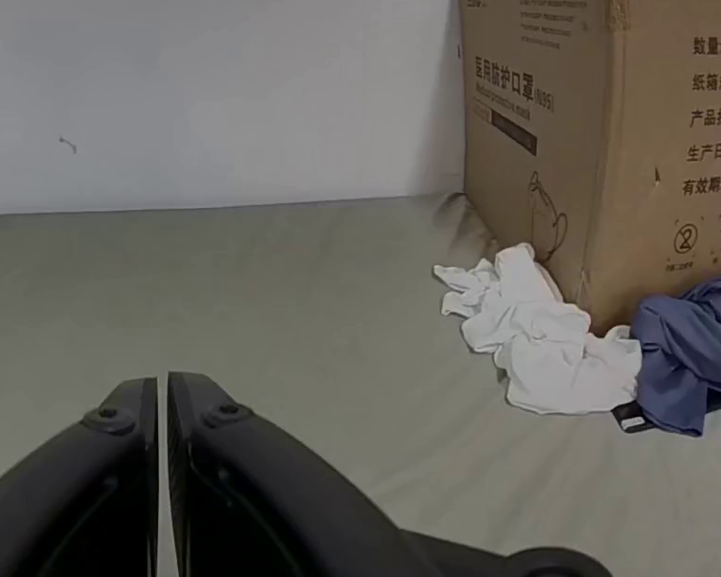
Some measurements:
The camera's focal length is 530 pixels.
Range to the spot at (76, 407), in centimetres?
I'd say 57.3 centimetres.
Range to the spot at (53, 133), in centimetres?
I'd say 106.3 centimetres.
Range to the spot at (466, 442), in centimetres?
I'd say 57.1 centimetres.
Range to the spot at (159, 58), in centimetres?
I'd say 101.2 centimetres.
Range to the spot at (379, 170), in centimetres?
I'd say 119.7 centimetres.
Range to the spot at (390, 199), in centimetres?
I'd say 117.7 centimetres.
